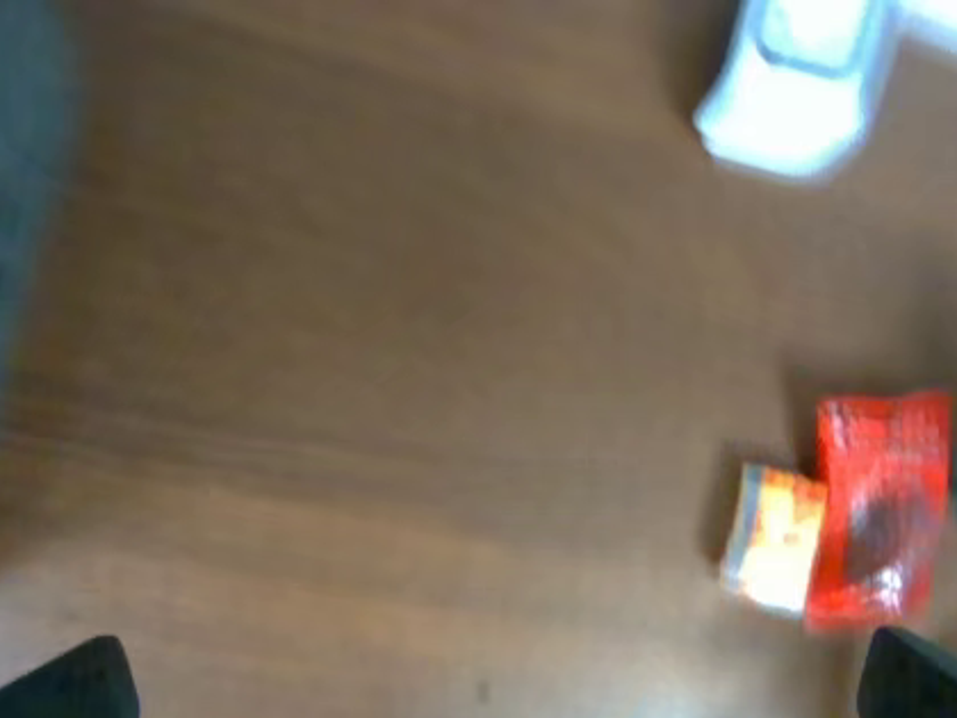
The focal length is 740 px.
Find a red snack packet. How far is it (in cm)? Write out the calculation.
Position in the image: (882, 434)
Edges: (828, 507), (944, 514)
Span in pixels = sqrt((944 - 828)^2 + (514 - 507)^2) = 116 px
Actual span ≈ 7.9 cm
Distance = focal length * actual span / span in pixels = 740 * 7.9 / 116 = 50.4 cm
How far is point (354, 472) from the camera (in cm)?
45.2
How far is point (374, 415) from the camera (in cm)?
45.6
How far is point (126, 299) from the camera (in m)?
0.430
